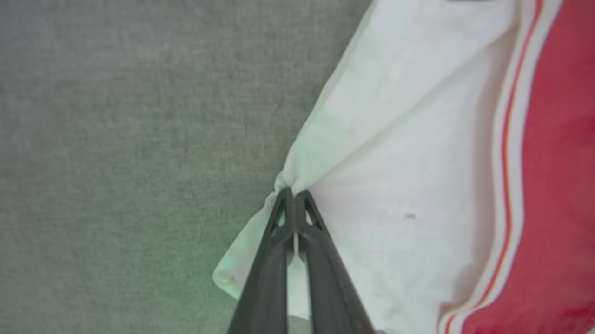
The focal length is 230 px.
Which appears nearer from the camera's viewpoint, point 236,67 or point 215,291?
point 236,67

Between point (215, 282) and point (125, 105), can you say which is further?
point (215, 282)

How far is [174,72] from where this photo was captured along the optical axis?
0.076 m

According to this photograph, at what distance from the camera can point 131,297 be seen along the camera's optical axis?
3.97 inches

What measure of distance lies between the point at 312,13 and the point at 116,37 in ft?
0.214

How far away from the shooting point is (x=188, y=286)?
0.330 ft

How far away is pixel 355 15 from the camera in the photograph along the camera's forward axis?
7.5cm

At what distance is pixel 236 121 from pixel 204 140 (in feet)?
0.045

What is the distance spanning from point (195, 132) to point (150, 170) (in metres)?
0.023

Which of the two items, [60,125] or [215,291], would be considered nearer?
[60,125]

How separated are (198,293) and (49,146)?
8.3 cm

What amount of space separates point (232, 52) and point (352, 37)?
4.1 centimetres

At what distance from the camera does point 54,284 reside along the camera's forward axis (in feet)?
0.318

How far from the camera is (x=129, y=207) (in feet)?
0.289

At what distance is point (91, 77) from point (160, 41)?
0.092ft

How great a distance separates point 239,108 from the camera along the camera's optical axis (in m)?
0.080

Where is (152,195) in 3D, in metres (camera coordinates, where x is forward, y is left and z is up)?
(0.087, 0.056, -0.007)

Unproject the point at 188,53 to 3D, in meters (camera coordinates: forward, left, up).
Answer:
(0.074, 0.036, 0.041)

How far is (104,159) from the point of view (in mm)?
83

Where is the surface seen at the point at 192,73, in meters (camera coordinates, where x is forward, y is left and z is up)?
(0.076, 0.036, 0.035)

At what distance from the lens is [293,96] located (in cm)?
8.0
